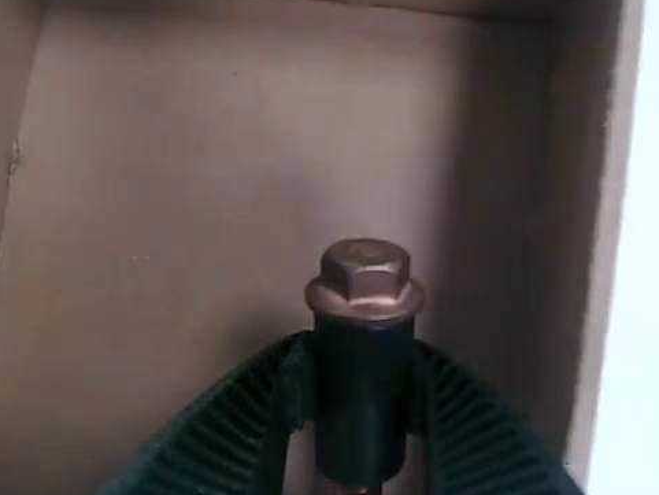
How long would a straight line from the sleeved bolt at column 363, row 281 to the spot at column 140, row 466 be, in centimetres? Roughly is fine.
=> approximately 5 cm
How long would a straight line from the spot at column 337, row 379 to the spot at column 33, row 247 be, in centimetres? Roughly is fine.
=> approximately 11 cm
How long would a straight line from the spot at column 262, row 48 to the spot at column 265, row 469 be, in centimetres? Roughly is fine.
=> approximately 13 cm
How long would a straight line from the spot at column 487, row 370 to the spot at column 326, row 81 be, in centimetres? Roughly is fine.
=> approximately 9 cm
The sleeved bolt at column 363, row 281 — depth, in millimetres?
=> approximately 115 mm
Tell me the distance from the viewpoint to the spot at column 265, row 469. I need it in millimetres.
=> approximately 100 mm
